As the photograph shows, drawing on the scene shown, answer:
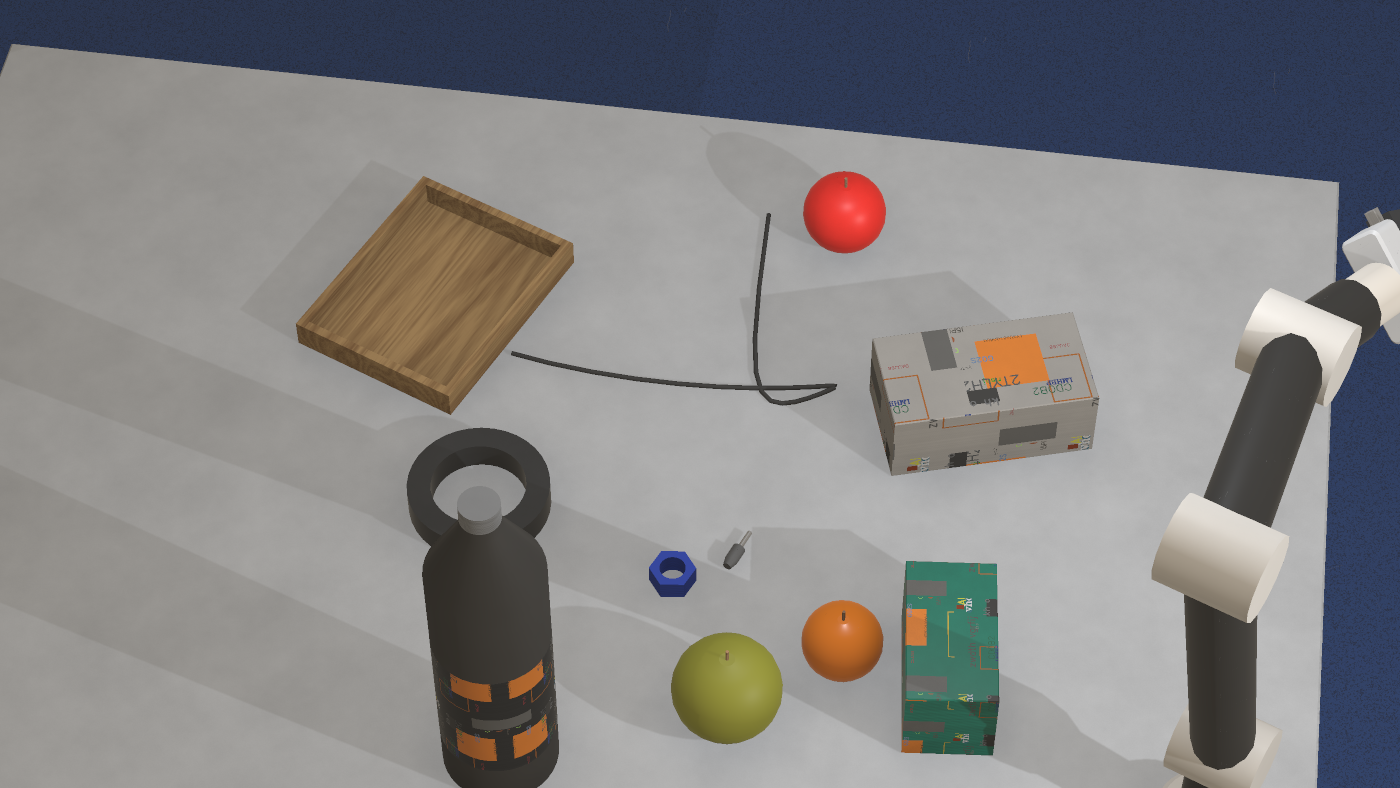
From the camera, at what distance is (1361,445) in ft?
11.470

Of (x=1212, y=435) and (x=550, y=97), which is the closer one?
(x=1212, y=435)

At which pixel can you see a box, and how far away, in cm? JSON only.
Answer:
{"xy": [983, 393], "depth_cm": 268.0}

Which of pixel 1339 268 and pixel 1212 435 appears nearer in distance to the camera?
pixel 1212 435

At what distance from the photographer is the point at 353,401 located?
2.763 meters

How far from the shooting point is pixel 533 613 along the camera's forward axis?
2.365 meters

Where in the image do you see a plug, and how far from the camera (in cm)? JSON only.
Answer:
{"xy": [736, 552], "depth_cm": 265.5}

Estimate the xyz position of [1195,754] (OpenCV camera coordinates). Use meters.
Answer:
(0.350, 0.255, 2.389)

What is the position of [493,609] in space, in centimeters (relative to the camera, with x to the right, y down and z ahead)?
(-14.3, 14.9, 234.1)

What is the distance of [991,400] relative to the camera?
2.676m

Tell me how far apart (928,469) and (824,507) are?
0.091 m

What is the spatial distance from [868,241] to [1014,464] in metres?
0.243

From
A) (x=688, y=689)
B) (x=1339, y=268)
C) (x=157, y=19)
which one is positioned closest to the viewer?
(x=688, y=689)

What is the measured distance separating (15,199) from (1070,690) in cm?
100.6

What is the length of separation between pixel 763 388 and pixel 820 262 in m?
0.147

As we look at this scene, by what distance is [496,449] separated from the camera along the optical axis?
2703mm

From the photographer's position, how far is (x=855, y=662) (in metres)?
2.553

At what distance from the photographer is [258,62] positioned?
3.842 metres

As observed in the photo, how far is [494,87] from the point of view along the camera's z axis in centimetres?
381.7
